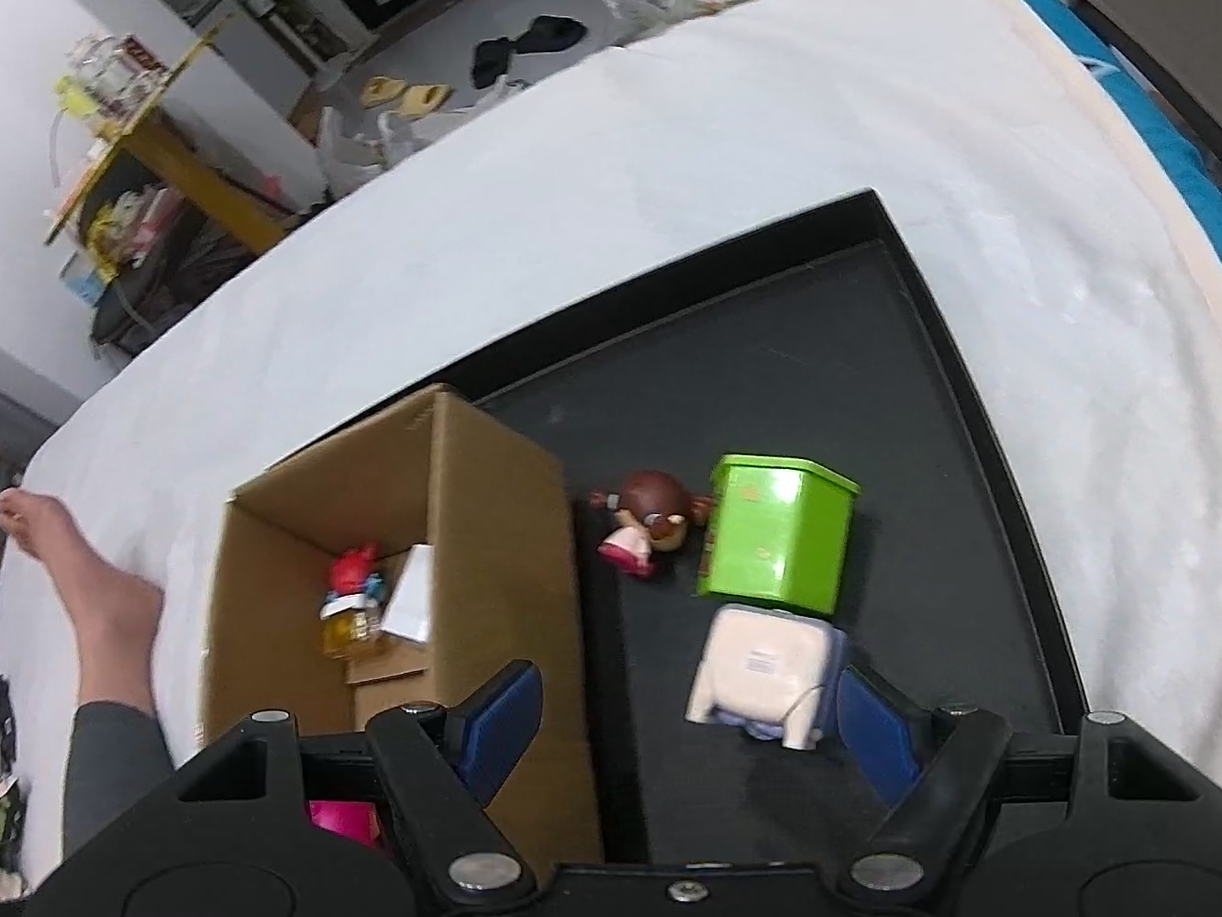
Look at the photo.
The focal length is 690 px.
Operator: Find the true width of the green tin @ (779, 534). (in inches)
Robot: 1.9 in
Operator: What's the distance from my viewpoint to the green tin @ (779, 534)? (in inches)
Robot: 8.6 in
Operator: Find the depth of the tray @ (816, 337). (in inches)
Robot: 11.4 in
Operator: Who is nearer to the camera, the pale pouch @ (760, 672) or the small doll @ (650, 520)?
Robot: the pale pouch
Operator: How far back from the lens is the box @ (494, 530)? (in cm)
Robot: 23.2 cm
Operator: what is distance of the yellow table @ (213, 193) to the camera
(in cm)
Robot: 95.6 cm
